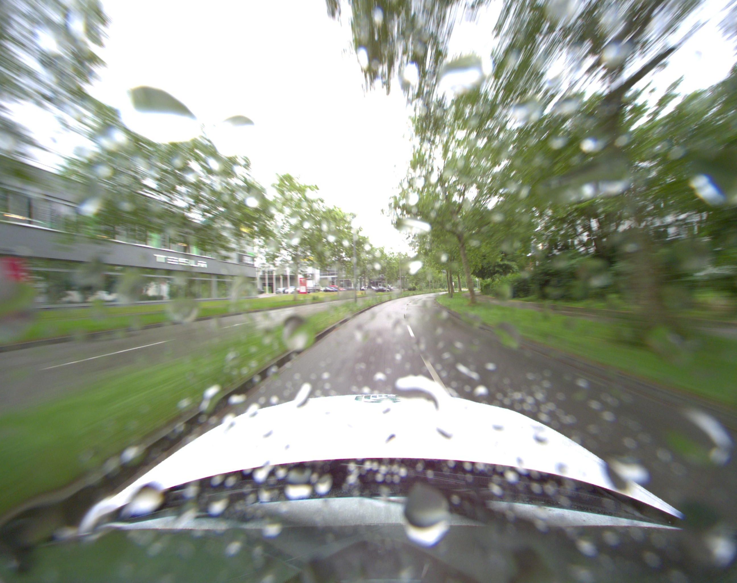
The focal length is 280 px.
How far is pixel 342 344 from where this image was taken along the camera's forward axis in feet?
26.2

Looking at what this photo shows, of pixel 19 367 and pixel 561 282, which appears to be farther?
pixel 561 282

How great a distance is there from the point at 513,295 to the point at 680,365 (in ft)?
93.1

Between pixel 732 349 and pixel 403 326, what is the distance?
8.62m

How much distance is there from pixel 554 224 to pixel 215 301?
40.1 m

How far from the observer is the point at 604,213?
2310 cm

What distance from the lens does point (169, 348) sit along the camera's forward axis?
308 inches

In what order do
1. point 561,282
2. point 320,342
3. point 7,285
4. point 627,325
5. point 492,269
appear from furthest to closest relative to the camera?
point 492,269 → point 561,282 → point 7,285 → point 320,342 → point 627,325

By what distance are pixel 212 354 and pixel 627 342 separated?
8875mm

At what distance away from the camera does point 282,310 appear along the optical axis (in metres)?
22.0

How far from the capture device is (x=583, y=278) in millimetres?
19773

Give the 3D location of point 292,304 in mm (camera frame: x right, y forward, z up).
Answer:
(-8045, 27372, -1400)

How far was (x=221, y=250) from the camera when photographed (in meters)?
21.7

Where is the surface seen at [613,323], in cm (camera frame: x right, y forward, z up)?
(552, 635, -77)

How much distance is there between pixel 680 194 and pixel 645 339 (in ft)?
18.9

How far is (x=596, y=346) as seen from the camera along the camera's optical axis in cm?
600

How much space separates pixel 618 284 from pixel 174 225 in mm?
24056

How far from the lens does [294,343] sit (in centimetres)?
702

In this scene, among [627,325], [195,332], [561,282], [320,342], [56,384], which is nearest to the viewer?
[56,384]

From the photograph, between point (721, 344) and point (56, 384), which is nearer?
point (56, 384)

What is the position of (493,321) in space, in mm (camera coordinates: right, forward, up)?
(4814, 11061, -1256)

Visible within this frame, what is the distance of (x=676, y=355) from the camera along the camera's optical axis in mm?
5193

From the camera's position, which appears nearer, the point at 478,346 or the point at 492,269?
the point at 478,346
